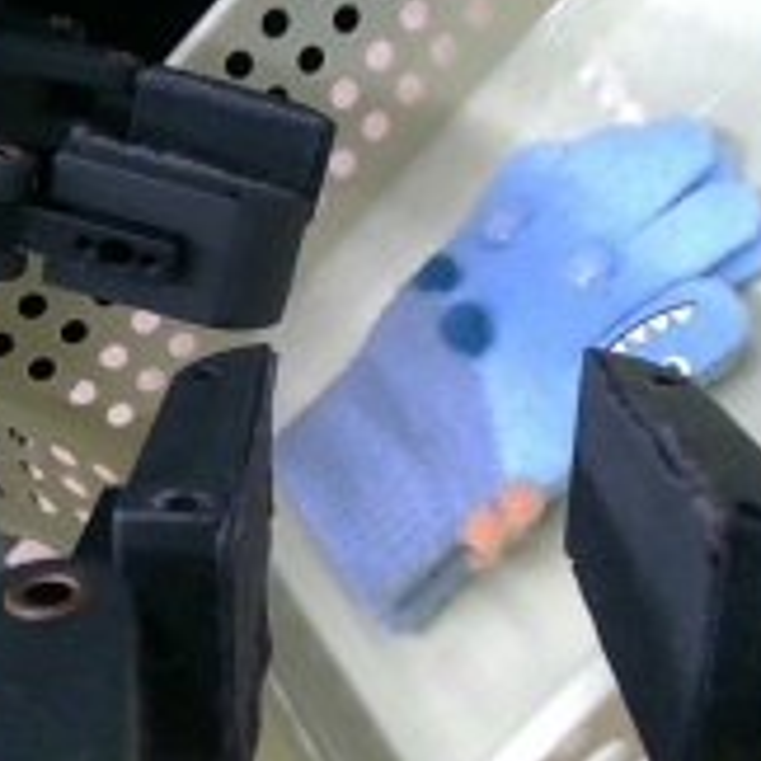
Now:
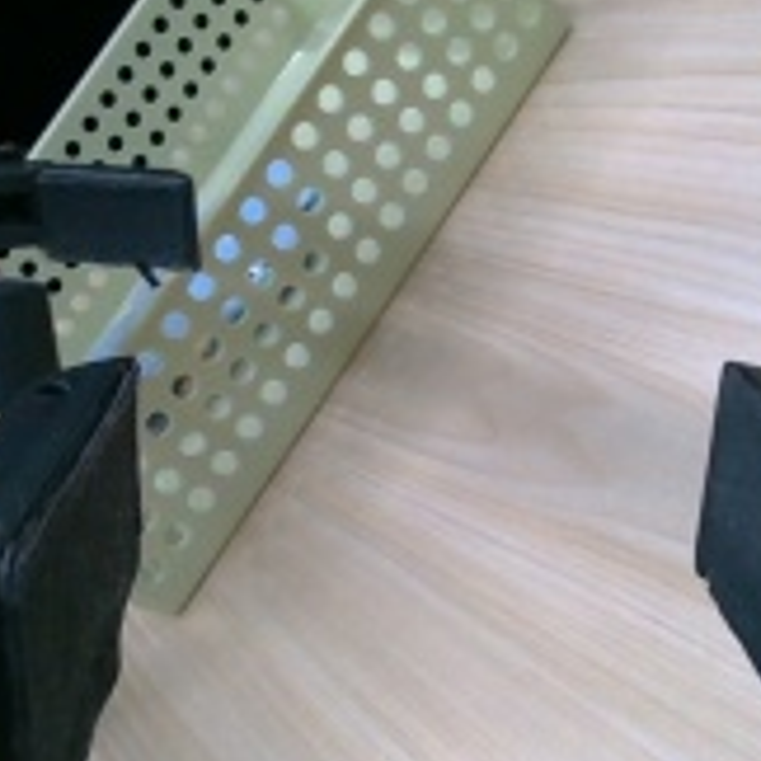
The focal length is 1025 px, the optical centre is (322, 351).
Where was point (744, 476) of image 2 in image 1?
on the gripper
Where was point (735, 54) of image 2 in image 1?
out of view
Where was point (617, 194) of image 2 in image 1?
out of view
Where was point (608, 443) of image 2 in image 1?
out of view
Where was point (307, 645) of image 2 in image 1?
out of view
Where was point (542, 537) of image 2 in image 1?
out of view
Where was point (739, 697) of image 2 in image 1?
out of view
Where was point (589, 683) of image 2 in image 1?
out of view
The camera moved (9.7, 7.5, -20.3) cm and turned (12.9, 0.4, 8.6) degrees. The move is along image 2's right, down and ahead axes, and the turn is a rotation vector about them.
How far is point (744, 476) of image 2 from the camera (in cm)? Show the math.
In image 1: it moves with the camera, so can't triangulate
Estimated depth ≈ 8.3 cm
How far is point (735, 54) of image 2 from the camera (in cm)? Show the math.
In image 1: out of view, so can't triangulate
Estimated depth ≈ 31.9 cm
